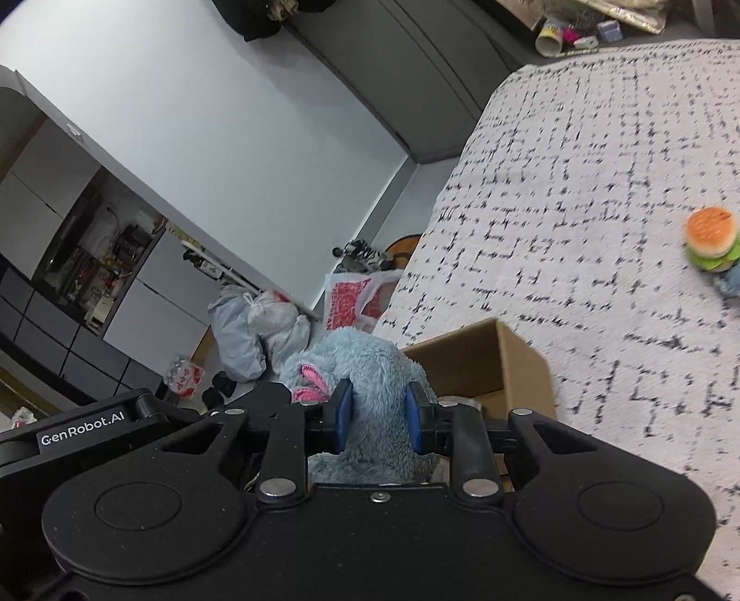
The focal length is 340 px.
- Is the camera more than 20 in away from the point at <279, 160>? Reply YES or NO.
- YES.
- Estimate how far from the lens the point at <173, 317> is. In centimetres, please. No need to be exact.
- 200 cm.
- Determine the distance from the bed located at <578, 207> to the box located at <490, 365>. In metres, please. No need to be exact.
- 0.19 m.
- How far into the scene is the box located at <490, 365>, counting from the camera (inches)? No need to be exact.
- 9 in.
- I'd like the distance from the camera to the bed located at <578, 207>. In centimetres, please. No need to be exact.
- 28 cm.
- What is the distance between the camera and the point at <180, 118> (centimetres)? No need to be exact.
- 92 cm.
